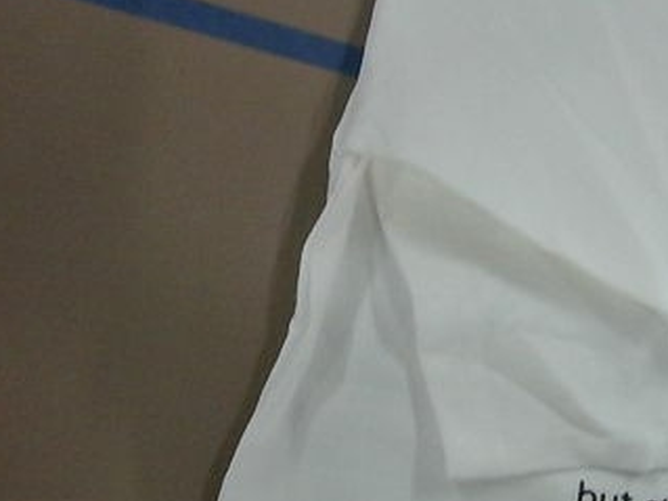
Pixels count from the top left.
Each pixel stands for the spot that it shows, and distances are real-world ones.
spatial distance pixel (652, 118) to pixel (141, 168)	16.9 centimeters
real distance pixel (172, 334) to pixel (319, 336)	4.4 centimeters
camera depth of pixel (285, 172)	30.9 centimeters
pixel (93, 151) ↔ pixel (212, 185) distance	3.6 centimeters
